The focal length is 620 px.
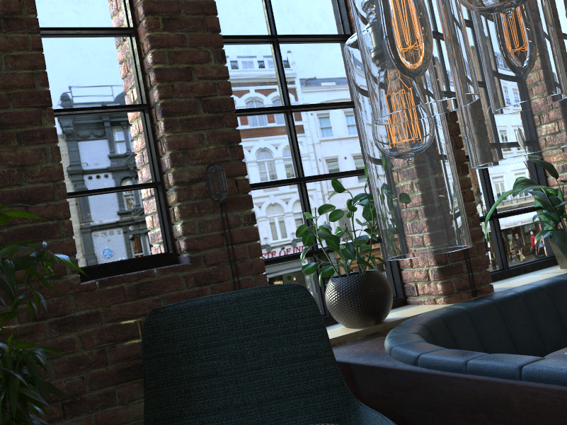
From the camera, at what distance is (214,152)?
2388mm

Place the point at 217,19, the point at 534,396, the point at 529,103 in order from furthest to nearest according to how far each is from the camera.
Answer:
the point at 217,19, the point at 534,396, the point at 529,103

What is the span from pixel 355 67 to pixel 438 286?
8.15ft

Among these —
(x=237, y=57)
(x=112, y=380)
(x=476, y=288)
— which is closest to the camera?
(x=112, y=380)

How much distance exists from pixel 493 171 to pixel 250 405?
2.27 meters

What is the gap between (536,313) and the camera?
2.94 m

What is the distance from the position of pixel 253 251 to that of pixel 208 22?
3.03 ft

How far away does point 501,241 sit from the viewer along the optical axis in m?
3.59

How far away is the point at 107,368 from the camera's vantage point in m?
2.06

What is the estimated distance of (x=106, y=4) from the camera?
2.38 meters

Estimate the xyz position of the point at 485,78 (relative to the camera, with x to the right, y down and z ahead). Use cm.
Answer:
(12, -8, 38)

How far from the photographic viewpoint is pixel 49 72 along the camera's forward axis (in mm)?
2221

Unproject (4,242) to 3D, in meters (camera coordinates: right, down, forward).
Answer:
(-0.90, 0.10, 1.92)

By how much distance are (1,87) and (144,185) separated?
63 cm

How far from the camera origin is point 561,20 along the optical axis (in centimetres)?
37

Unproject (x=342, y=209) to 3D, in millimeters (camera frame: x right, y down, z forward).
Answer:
(280, -14, 3059)

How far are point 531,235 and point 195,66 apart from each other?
231 centimetres

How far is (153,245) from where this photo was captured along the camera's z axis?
2355mm

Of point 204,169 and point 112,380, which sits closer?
point 112,380

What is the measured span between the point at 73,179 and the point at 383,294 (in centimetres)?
134

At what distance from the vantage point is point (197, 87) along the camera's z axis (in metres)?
2.39

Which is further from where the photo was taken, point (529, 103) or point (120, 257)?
point (120, 257)
